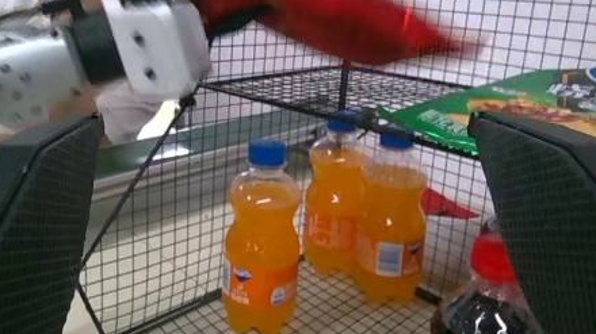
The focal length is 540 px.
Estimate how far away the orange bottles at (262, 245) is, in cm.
44.2
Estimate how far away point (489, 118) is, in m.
0.099
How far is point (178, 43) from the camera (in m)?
0.262
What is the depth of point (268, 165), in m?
0.411
